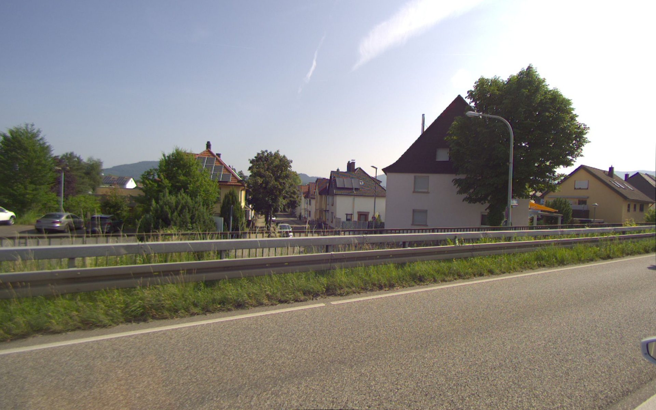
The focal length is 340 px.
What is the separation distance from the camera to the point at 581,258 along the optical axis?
34.3 feet

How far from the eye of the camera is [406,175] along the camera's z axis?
3091cm

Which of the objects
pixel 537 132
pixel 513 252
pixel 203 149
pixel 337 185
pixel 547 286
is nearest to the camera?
pixel 547 286

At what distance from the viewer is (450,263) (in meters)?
7.50

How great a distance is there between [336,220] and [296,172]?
61.8 ft

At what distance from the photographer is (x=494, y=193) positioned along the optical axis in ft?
82.3

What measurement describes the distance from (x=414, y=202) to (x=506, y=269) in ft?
75.0

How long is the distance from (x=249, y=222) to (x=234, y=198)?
23.7m

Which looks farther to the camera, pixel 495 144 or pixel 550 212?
pixel 550 212

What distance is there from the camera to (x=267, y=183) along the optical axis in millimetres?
28034

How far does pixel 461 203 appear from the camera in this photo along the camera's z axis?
97.9 ft

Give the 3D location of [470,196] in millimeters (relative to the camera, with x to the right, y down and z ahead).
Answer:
(10938, -811, 26215)

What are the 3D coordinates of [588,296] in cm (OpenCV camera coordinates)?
(456, 150, 595)

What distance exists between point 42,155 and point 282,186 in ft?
69.5

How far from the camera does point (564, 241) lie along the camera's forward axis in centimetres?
1073

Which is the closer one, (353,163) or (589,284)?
(589,284)

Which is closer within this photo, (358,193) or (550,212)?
(550,212)

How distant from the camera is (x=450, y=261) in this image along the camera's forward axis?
7.62 m

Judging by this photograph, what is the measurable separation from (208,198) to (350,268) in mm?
26076

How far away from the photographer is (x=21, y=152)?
1110 inches

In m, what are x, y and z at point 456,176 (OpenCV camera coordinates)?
(10.23, -2.40, 27.29)

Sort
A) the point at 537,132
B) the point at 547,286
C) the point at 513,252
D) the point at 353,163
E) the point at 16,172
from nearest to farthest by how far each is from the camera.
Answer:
1. the point at 547,286
2. the point at 513,252
3. the point at 537,132
4. the point at 16,172
5. the point at 353,163

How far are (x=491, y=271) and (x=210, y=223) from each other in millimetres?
12057
